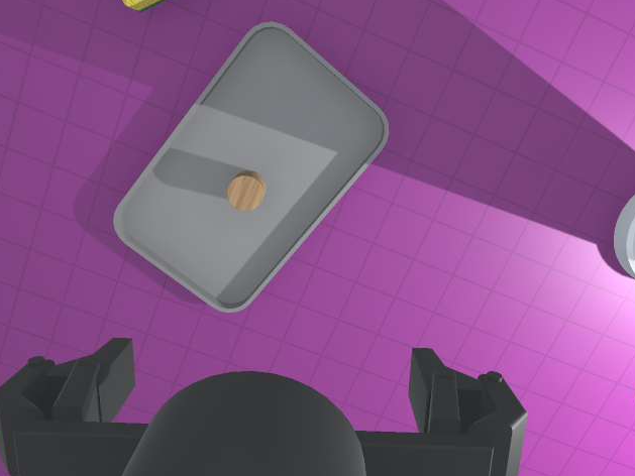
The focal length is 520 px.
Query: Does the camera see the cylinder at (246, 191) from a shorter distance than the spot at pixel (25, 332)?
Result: yes
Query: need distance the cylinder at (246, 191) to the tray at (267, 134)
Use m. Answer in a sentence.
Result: The straight-line distance between the cylinder at (246, 191) and the tray at (267, 134) is 0.047 m.
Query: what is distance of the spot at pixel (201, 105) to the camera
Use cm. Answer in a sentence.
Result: Seen from the camera, the spot at pixel (201, 105) lies at a depth of 37.2 cm.
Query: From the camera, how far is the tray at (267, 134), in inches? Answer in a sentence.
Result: Looking through the camera, the tray at (267, 134) is about 14.9 in away.
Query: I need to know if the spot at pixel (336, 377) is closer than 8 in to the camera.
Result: no
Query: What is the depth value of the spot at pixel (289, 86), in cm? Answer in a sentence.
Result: In this image, the depth of the spot at pixel (289, 86) is roughly 37.0 cm.
